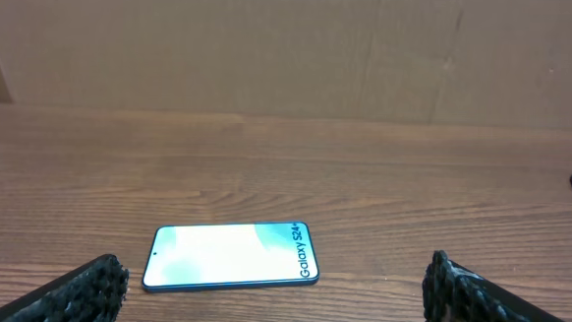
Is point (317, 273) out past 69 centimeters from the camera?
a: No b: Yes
a: No
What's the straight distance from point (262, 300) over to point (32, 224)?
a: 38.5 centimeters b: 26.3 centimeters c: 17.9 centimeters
b: 26.3 centimeters
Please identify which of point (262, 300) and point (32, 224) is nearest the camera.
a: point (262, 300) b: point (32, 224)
a: point (262, 300)
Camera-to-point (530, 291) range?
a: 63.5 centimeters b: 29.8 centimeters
b: 29.8 centimeters
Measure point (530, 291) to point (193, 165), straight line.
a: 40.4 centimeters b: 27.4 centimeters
a: 40.4 centimeters
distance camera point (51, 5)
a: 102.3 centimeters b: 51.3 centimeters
b: 51.3 centimeters
